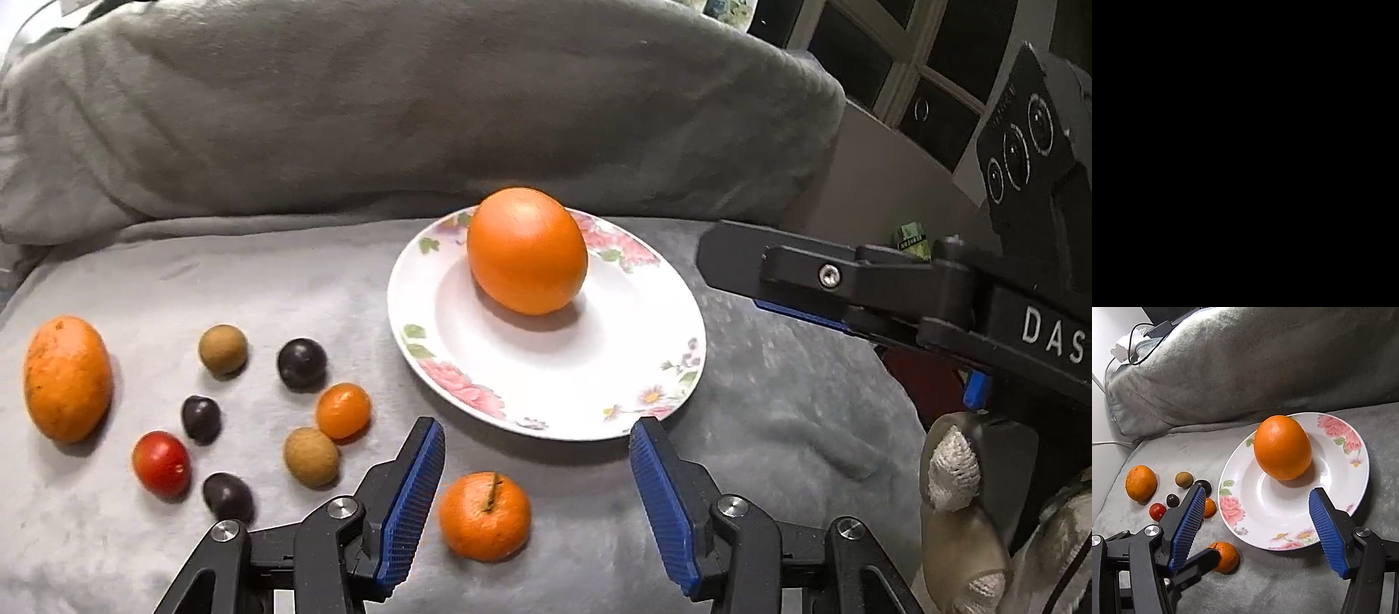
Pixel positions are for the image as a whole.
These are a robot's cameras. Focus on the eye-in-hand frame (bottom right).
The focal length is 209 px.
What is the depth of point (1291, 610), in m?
0.14
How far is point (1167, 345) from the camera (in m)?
0.30
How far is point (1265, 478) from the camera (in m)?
0.27
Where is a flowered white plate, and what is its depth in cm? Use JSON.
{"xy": [1274, 508], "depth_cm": 23.3}
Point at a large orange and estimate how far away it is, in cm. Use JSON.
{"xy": [1282, 447], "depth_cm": 21.8}
